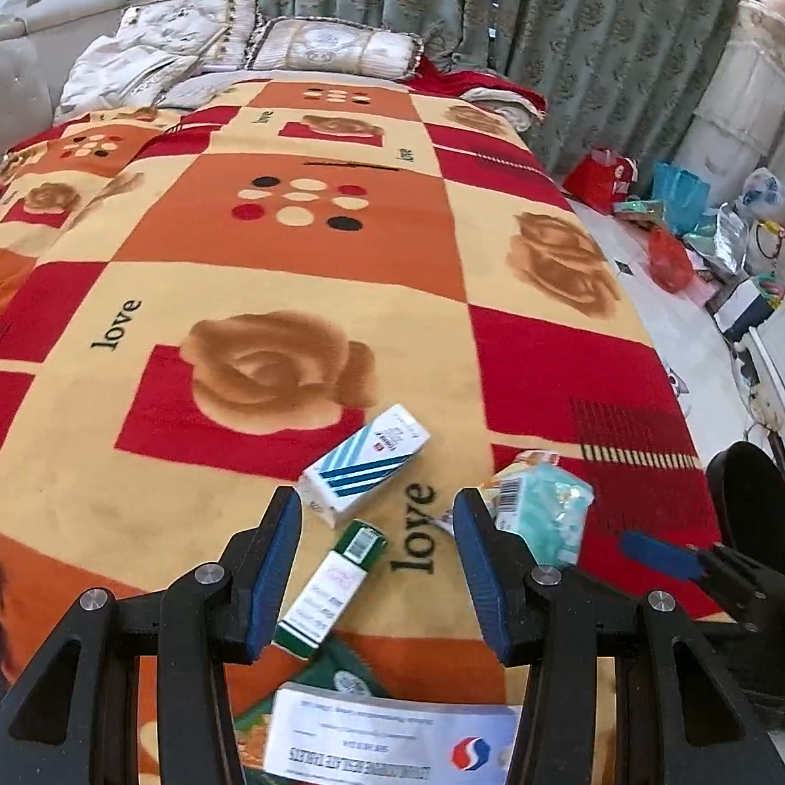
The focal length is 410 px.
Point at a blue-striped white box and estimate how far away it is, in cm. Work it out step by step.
Pixel: (376, 451)
Opposite edges: (342, 442), (381, 483)
Size in the image = √((381 − 342)² + (483 − 442)²) = 57 px
Real size ≈ 2.9 cm
Distance = focal length × real size / size in the image = 410 × 2.9 / 57 = 20.9 cm
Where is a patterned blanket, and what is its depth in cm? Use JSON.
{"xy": [176, 306], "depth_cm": 28.5}
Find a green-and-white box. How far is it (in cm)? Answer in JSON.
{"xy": [347, 564], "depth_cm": 18.2}
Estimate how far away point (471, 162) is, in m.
0.53
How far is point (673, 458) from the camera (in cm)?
27.8
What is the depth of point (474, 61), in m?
1.22
